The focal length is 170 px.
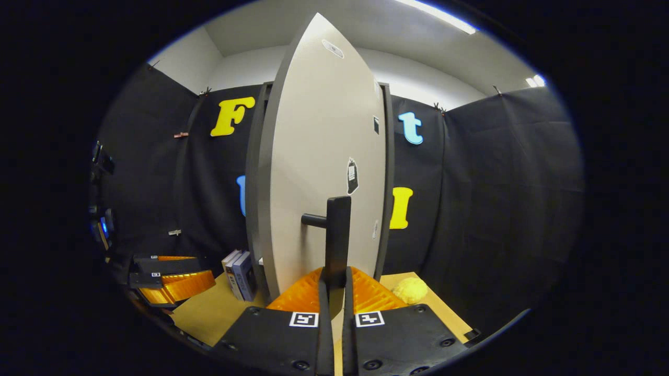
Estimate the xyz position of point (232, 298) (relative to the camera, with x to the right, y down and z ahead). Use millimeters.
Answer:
(-503, 594, 542)

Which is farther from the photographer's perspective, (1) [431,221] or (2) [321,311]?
(1) [431,221]

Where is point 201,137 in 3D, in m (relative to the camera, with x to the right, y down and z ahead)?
(-0.891, -0.415, 0.792)

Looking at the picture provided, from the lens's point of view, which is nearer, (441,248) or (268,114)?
(268,114)

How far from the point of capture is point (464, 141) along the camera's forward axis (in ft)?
2.93

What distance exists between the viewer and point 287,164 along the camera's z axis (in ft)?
0.36

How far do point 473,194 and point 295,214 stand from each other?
117.0 cm

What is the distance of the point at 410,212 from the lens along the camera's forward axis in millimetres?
1073

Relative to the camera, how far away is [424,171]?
1068 mm

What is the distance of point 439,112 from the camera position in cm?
107.1

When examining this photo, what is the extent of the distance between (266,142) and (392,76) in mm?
1543

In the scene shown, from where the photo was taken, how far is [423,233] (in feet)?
3.60

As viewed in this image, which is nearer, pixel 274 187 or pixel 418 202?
pixel 274 187

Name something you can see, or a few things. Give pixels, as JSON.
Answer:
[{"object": "cabinet door", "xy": [319, 156]}]

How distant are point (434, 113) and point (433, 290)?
163.2cm

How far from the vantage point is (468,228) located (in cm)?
83.1

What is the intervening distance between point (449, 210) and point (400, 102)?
38.65 inches

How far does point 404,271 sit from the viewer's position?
1.11m
